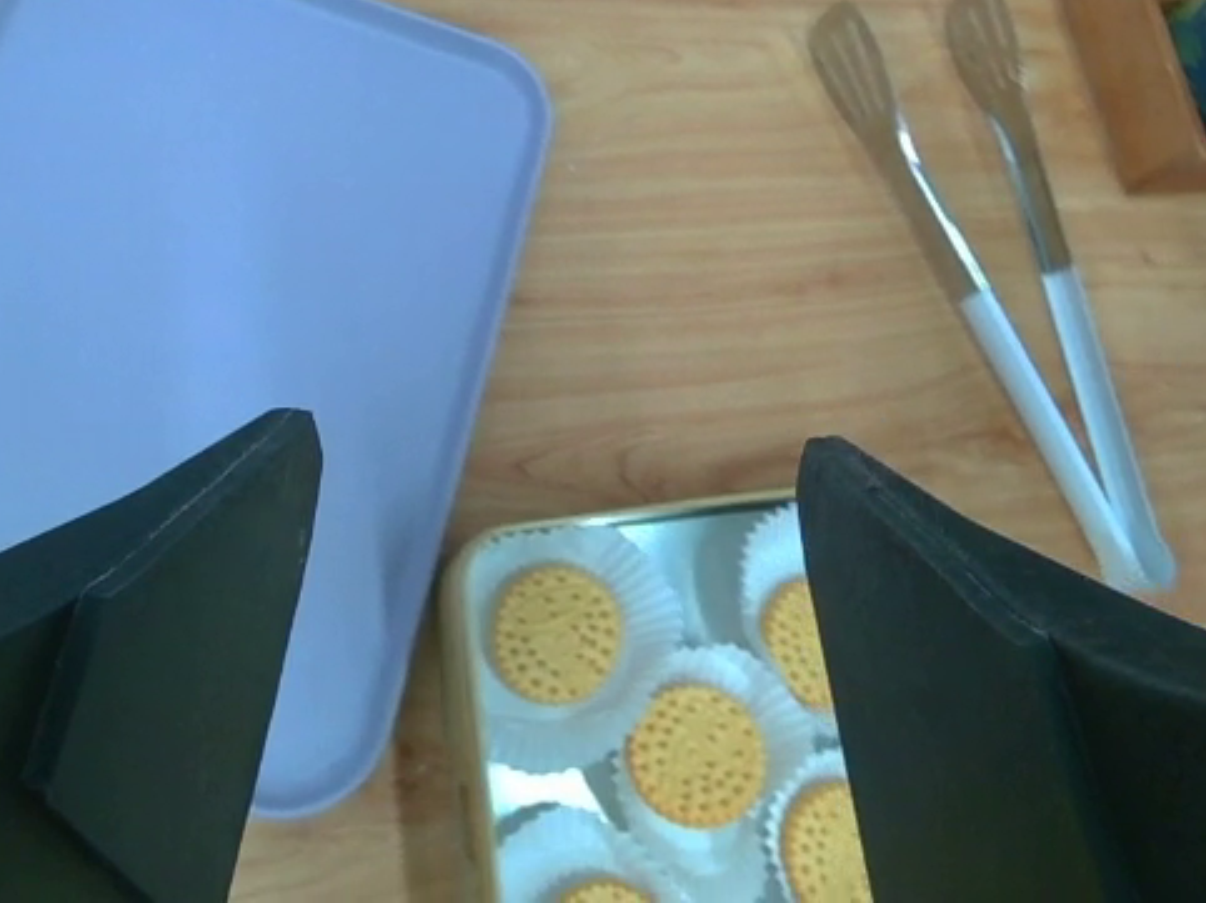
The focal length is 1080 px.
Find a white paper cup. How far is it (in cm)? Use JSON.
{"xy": [551, 739], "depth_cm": 37.1}
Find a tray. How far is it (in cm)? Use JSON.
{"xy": [198, 228], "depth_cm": 40.9}
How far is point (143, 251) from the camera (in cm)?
40.2
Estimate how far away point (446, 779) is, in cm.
37.6
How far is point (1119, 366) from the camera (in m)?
0.505
